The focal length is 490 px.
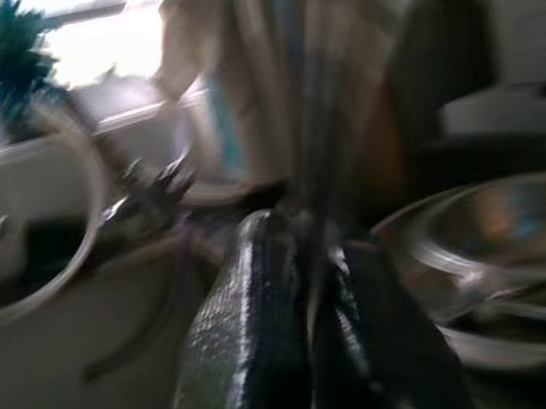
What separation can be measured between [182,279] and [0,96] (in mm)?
267

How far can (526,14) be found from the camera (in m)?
0.540

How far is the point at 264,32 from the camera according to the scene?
1.204ft

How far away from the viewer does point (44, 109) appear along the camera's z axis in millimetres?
346

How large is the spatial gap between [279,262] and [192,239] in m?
0.447

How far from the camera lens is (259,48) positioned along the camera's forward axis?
0.373m

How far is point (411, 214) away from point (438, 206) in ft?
0.051

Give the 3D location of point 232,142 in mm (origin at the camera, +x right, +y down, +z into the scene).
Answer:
(-41, -63, 488)

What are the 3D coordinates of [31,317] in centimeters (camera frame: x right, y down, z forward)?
(-23.0, 10.8, 45.8)

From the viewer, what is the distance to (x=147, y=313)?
1.666 feet

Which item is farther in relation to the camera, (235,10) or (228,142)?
(228,142)

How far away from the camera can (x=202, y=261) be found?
19.67 inches

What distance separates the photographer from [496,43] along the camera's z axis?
58.1 cm

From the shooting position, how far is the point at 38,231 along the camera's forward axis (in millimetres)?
494

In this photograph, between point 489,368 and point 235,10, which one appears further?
point 235,10

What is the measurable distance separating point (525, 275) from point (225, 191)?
35.0cm

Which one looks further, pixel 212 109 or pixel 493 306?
pixel 212 109
